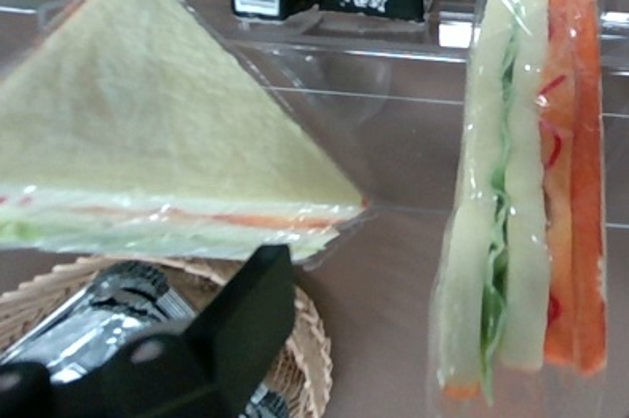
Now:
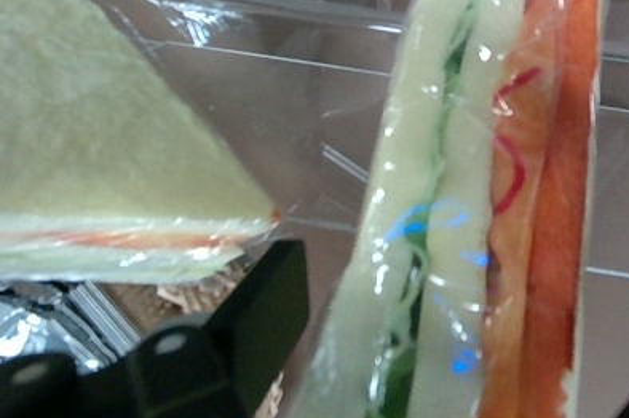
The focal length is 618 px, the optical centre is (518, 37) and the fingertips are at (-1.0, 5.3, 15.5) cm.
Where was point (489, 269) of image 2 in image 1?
[546, 202]
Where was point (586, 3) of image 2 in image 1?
[589, 32]
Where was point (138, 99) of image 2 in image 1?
[267, 121]
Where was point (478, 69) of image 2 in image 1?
[524, 79]
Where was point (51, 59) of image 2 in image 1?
[212, 95]
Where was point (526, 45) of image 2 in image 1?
[554, 61]
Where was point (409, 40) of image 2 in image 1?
[475, 65]
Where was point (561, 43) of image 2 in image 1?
[576, 59]
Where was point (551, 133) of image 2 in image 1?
[576, 117]
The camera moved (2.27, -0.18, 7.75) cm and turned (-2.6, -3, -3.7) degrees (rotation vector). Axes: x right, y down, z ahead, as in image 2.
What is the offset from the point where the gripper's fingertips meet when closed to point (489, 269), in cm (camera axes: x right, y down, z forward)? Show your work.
In image 1: (546, 202)
Lens distortion: small
With the camera's turn undone = (546, 202) rotated by (2.6, 3, 3.7) degrees = (568, 175)
Parallax in y = 175 - 269 = -94 px
Pixels from centre = 175 - 37 = 138 px
Depth = (focal length × move down - pixels from centre × move ahead) / parallax = (618 × (-0.18) - 138 × 7.75) / (-94) = (-111.24 - 1069.5) / (-94) = -1180.74 / (-94) = 12.6 cm
Right of the camera = (x - centre x) × depth / focal length = (489 - 518) × 12.6 / 618 = -0.6 cm
Down from the camera = (y - centre y) × depth / focal length = (269 - 37) × 12.6 / 618 = 4.7 cm
Offset = (right, down, depth) - fingertips = (-0.6, 4.7, 12.6) - (-1.0, 5.3, 15.5) = (0.4, -0.6, -2.9) cm
Would the fingertips close on that exact spot? maybe
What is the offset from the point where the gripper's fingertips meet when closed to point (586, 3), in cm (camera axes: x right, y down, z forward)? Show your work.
In image 1: (589, 32)
Lens distortion: small
With the camera's turn undone = (589, 32) rotated by (2.6, 3, 3.7) degrees = (623, 9)
Parallax in x = 623 - 586 = 37 px
Pixels from centre = 623 - 518 = 105 px
Depth = (focal length × move right - pixels from centre × move ahead) / parallax = (618 × 2.27 - 105 × 7.75) / 37 = (1402.86 - 813.75) / 37 = 589.11 / 37 = 15.9 cm
Right of the camera = (x - centre x) × depth / focal length = (586 - 518) × 15.9 / 618 = 1.7 cm
Down from the camera = (y - centre y) × depth / focal length = (3 - 37) × 15.9 / 618 = -0.9 cm
Offset = (right, down, depth) - fingertips = (1.7, -0.9, 15.9) - (-1.0, 5.3, 15.5) = (2.7, -6.2, 0.4) cm
Would the fingertips close on that exact spot? no
